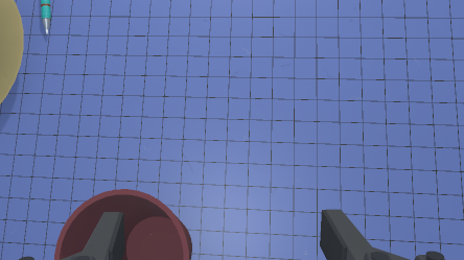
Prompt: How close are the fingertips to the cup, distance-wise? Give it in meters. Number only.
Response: 0.221

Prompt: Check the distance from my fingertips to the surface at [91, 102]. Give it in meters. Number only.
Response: 0.261

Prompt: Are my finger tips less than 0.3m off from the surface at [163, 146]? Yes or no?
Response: yes

